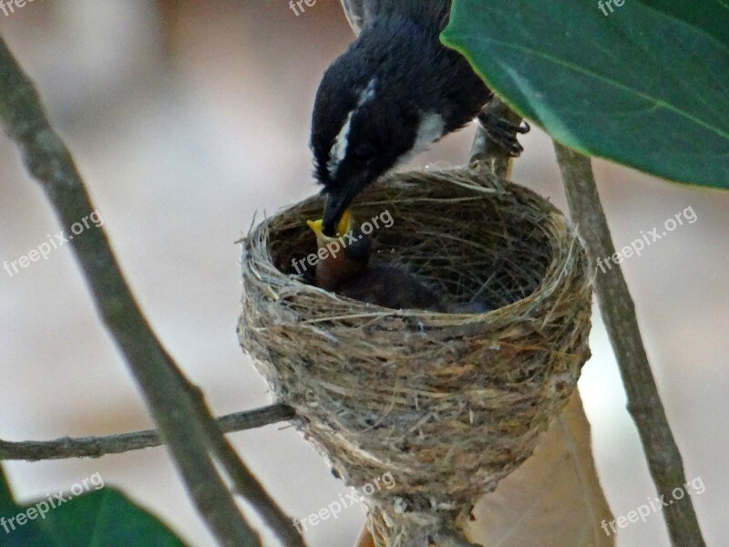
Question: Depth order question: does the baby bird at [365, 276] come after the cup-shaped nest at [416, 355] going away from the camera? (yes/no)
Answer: yes

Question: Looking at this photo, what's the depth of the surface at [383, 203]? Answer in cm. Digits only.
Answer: 28.5

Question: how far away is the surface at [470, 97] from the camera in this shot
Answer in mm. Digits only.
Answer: 274

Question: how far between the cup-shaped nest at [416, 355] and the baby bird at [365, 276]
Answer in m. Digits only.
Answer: 0.052

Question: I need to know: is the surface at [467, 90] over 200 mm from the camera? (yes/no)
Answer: yes

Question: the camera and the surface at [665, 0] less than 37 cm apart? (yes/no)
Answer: yes

